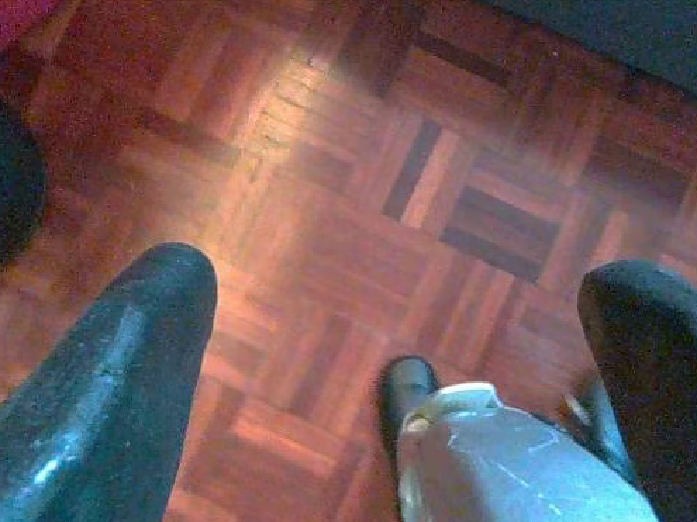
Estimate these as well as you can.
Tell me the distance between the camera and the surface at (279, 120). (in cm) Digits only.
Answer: 67.0
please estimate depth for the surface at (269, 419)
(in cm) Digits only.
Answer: 64.0
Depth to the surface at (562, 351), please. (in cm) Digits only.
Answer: 66.6
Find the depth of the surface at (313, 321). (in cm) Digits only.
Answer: 65.2
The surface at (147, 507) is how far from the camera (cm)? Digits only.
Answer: 7.0
